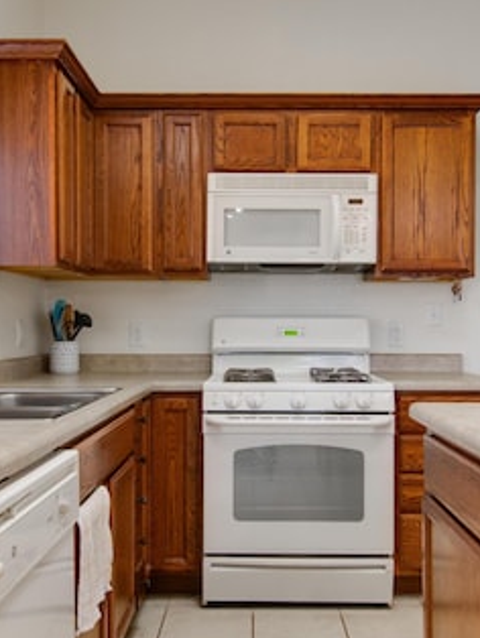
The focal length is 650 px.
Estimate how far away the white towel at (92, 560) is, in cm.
164.1
